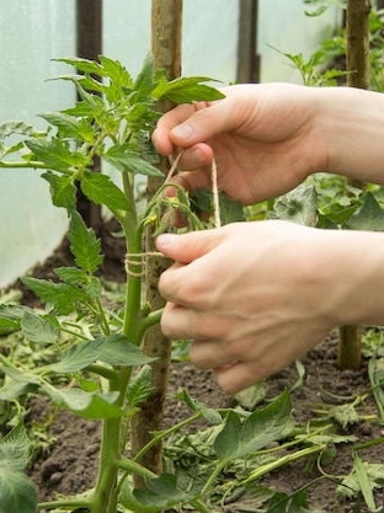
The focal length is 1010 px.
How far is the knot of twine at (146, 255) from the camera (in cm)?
93.5
